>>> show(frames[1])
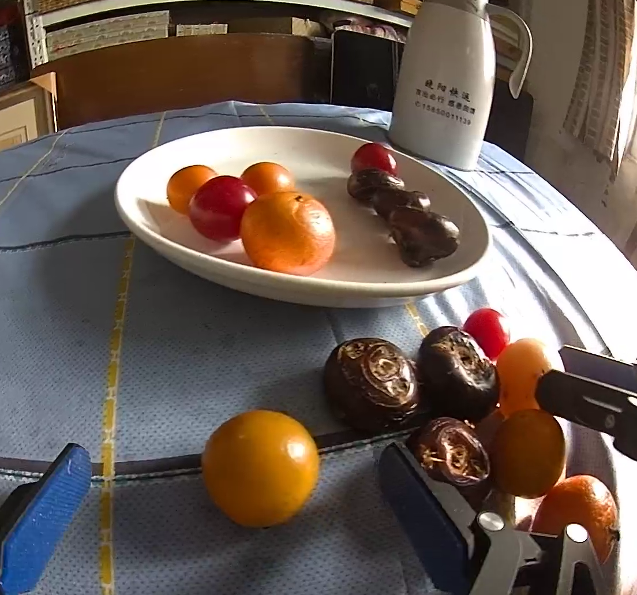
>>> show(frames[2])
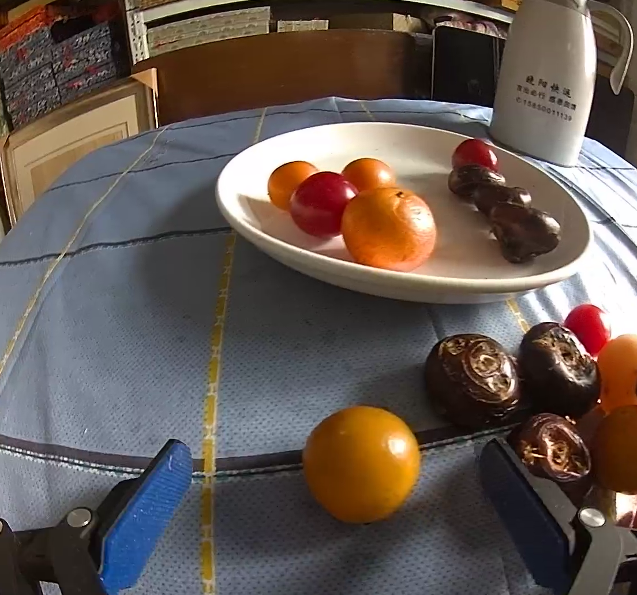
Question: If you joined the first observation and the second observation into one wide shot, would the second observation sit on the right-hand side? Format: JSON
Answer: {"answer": "no"}

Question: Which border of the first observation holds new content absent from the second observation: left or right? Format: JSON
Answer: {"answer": "right"}

